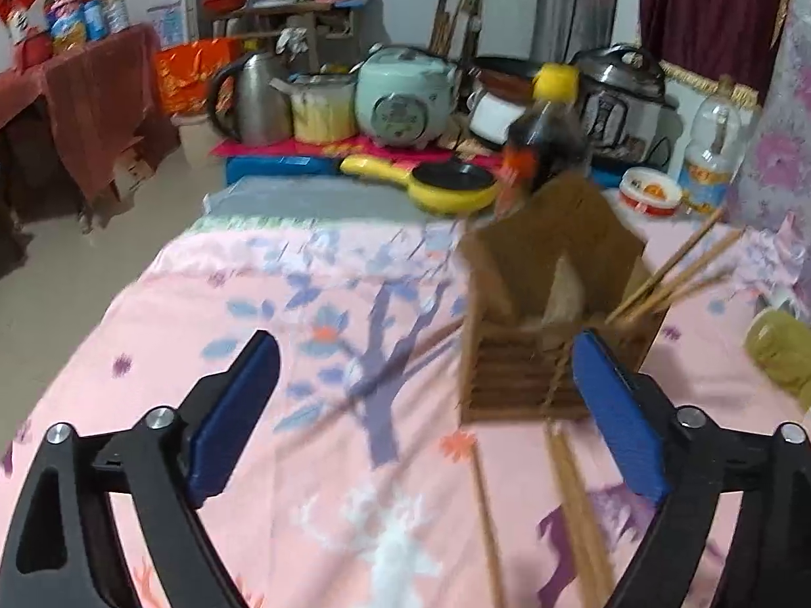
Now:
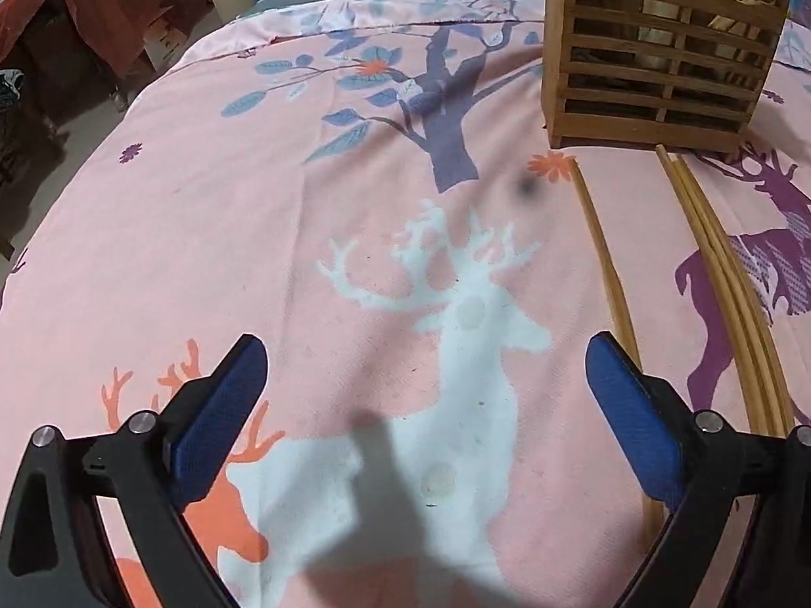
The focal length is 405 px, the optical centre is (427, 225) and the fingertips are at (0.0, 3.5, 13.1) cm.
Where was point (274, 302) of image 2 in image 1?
[262, 533]
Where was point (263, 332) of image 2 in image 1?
[256, 550]
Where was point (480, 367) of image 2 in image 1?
[397, 584]
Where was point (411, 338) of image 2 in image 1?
[354, 565]
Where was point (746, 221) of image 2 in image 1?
[608, 475]
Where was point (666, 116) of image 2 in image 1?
[552, 402]
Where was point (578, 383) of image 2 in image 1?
[460, 593]
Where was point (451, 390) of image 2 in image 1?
[379, 597]
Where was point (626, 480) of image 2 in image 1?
out of view
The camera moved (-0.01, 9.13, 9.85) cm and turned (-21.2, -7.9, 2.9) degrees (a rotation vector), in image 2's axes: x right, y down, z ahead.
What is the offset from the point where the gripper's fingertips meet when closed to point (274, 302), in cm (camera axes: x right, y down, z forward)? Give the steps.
Same point in image 1: (262, 533)
Lens distortion: too large to triangulate
Estimated depth ≈ 17.6 cm
Right of the camera ≈ -7.1 cm
Down from the camera ≈ 3.6 cm
From the fingertips = (right, down, depth) - fingertips = (-7.1, 3.6, 17.6) - (0.0, 3.5, 13.1) = (-7.1, 0.1, 4.5) cm
Between the fingers? no
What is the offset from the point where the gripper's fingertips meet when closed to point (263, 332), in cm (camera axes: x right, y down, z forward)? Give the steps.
Same point in image 1: (256, 550)
Lens distortion: too large to triangulate
Estimated depth ≈ 16.6 cm
Right of the camera ≈ -7.3 cm
Down from the camera ≈ 4.8 cm
From the fingertips = (right, down, depth) - fingertips = (-7.3, 4.8, 16.6) - (0.0, 3.5, 13.1) = (-7.3, 1.3, 3.5) cm
Between the fingers? no
